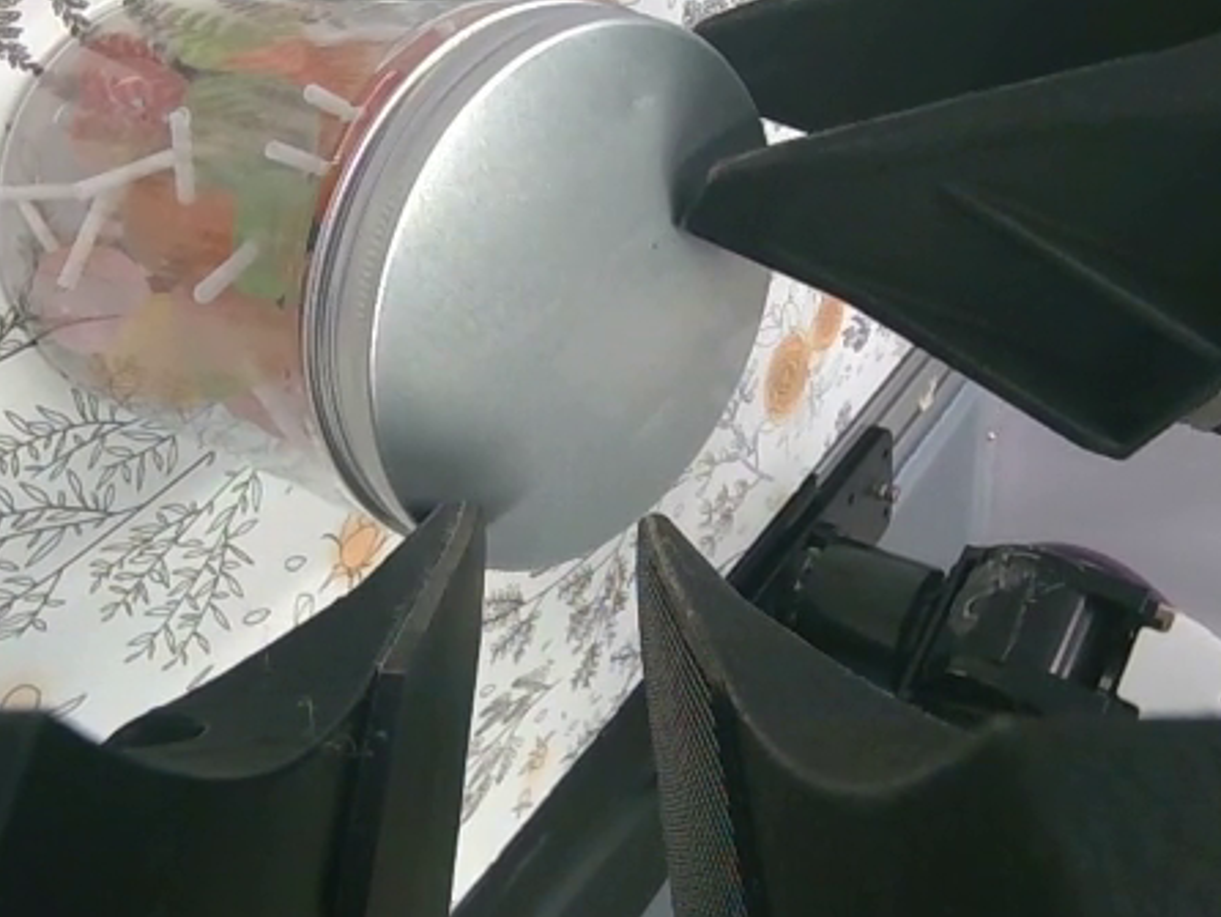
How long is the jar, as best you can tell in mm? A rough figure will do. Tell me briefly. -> At its longest, the jar measures roughly 134 mm.
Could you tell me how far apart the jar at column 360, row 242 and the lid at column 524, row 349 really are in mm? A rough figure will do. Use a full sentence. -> As the crow flies, the jar at column 360, row 242 to the lid at column 524, row 349 is 28 mm.
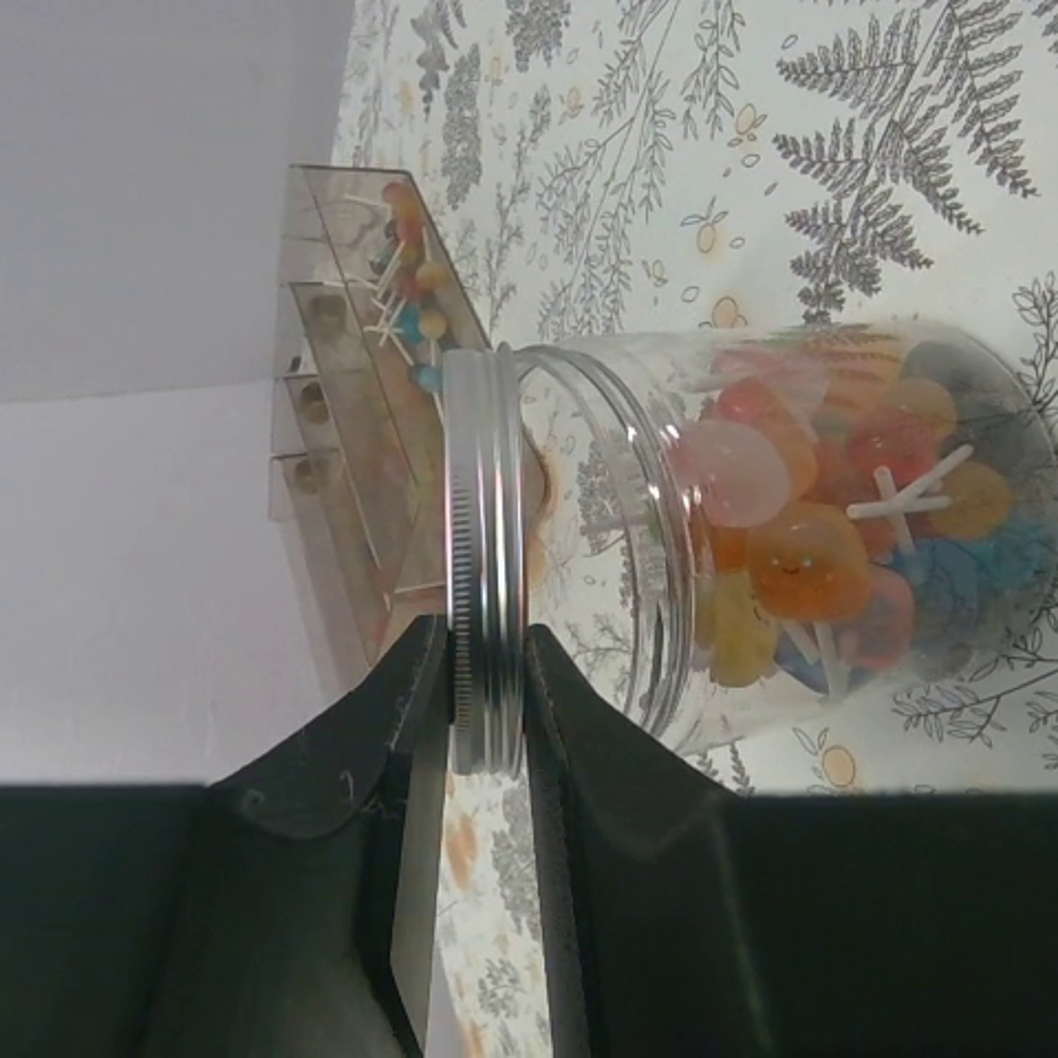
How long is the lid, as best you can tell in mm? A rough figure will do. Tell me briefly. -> At its longest, the lid measures roughly 69 mm.
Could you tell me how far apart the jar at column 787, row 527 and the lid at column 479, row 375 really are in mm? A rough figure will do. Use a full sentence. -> As the crow flies, the jar at column 787, row 527 to the lid at column 479, row 375 is 61 mm.
